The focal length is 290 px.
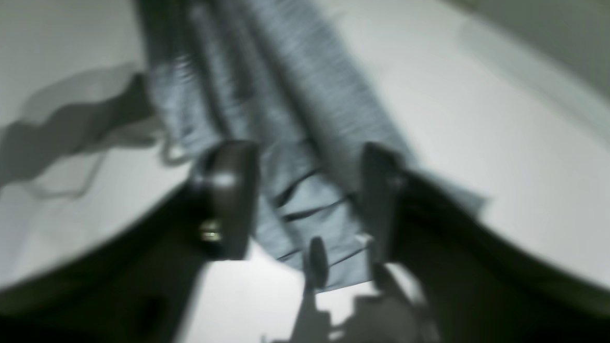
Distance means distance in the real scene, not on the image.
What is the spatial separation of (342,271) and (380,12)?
0.377 metres

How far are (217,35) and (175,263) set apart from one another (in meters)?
0.402

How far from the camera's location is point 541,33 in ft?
1.182

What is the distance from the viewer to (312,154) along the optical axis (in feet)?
1.131

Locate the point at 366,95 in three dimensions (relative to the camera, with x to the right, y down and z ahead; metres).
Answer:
(0.083, -0.102, 0.383)

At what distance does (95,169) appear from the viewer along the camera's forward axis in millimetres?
378

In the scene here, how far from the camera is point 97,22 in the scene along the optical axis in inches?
17.72

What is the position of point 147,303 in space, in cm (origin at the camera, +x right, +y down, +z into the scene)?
(-3.6, 3.0, 6.4)

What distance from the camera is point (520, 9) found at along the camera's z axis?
0.360 m

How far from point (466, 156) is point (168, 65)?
425 mm

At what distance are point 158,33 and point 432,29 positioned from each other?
1.335ft

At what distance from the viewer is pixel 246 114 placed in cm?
36.2

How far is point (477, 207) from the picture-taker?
1.131 feet

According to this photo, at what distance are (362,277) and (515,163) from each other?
24.2 cm

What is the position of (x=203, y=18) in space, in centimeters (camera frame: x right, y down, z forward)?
(-14.7, -22.0, 41.3)

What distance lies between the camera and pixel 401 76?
399mm

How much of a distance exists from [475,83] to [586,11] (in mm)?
127

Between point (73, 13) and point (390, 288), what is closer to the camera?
point (390, 288)

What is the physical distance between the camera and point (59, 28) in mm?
449
